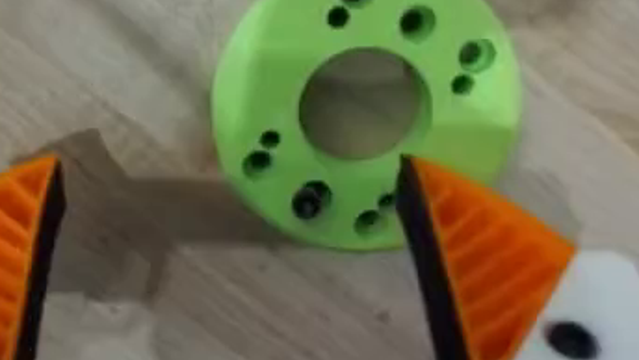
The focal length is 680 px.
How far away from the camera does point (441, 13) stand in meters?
0.197

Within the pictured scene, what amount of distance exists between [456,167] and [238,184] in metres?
0.065

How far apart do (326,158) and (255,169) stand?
0.022 meters

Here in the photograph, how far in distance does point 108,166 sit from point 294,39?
0.076 m

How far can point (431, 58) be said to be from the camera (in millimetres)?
200

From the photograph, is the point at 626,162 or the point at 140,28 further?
the point at 626,162

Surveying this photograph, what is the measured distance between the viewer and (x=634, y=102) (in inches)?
9.05

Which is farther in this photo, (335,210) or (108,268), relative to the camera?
(108,268)

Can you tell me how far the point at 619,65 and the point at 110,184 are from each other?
0.168m

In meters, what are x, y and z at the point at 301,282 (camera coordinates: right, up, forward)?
(-0.006, -0.036, 0.236)

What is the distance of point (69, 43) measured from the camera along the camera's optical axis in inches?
8.24

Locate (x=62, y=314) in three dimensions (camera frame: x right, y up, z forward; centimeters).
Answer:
(-9.1, -4.8, 23.2)

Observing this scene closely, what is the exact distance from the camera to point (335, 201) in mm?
208

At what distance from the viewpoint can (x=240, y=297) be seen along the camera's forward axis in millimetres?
236

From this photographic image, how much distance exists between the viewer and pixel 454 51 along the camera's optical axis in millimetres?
200

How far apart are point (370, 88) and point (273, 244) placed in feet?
0.202

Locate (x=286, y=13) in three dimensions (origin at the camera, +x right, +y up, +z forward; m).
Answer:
(-0.009, 0.048, 0.194)

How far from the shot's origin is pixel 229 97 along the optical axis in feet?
0.652

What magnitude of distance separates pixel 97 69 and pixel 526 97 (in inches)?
5.42

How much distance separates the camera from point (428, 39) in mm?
198

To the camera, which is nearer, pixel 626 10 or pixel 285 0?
pixel 285 0
